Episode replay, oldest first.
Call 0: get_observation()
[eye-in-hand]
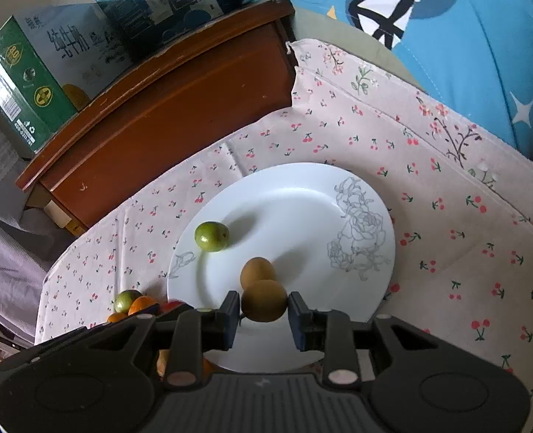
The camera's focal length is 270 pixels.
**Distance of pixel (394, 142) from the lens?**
9.1 in.

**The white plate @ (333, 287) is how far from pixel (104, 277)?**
11.7 in.

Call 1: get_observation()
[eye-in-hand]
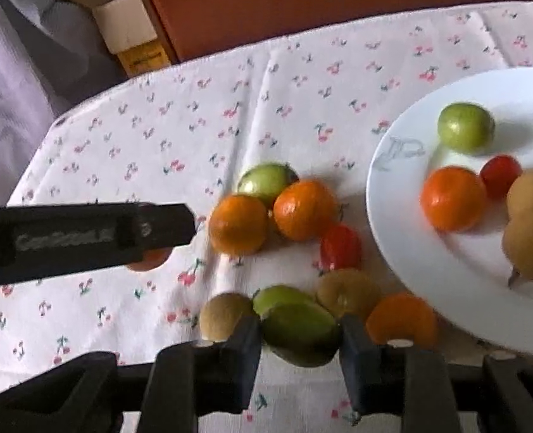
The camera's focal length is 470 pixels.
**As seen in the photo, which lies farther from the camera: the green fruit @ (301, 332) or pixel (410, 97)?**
Pixel (410, 97).

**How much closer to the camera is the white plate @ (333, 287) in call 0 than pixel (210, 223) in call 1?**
2.3 in.

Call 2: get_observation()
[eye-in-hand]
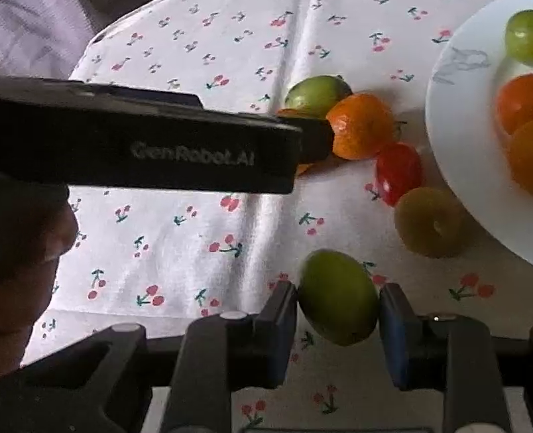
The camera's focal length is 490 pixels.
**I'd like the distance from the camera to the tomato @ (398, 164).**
8.1 in.

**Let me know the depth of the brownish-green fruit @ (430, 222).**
7.0 in.

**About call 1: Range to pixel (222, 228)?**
9.7 in.

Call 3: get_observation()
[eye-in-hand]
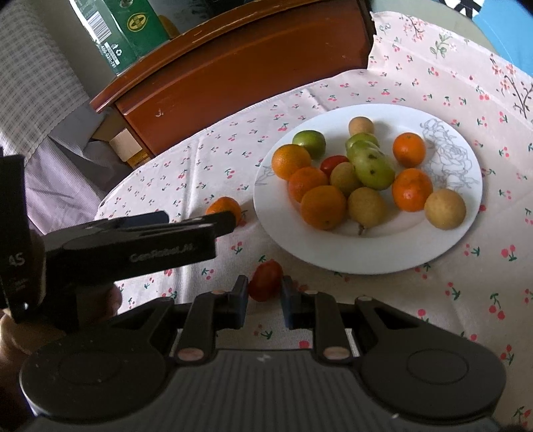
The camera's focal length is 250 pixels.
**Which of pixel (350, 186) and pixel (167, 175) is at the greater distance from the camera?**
Pixel (167, 175).

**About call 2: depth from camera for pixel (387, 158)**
8.2 in.

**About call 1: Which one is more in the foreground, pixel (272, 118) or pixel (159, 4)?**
Pixel (272, 118).

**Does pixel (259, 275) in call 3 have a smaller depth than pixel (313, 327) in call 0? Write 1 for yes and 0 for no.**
0

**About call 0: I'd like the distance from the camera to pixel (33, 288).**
19.0 in.

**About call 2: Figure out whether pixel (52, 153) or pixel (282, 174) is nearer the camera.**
Pixel (52, 153).

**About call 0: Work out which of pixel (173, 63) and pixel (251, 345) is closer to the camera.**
Pixel (251, 345).

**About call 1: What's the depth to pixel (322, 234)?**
9.5 in.

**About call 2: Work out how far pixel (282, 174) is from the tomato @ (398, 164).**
3.4 in.

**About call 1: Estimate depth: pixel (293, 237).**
9.5 in.

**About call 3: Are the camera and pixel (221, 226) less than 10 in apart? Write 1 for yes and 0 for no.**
1

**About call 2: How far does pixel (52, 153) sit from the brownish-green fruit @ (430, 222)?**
5.2 in.

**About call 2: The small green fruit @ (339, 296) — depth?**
4.9 in.

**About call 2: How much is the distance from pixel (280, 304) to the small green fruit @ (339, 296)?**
0.7 in.

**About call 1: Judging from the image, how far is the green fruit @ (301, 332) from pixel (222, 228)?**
4.8 in.

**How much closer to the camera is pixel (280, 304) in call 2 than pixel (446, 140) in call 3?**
2.2 in.

